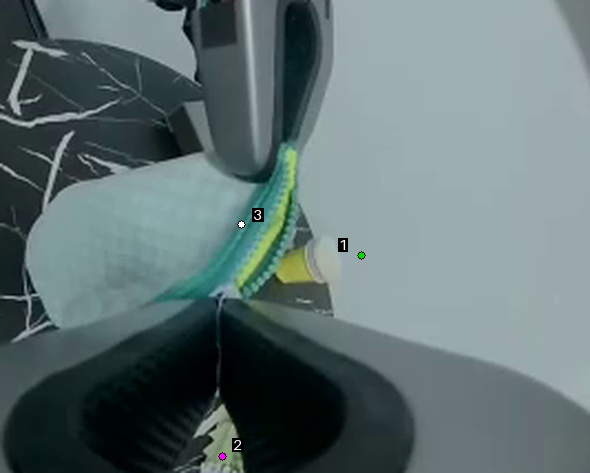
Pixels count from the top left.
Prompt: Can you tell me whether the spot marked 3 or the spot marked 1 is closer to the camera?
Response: spot marked 3

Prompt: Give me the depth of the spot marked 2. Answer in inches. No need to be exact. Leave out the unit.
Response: 15

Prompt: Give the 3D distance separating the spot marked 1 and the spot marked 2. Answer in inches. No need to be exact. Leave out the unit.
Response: 19

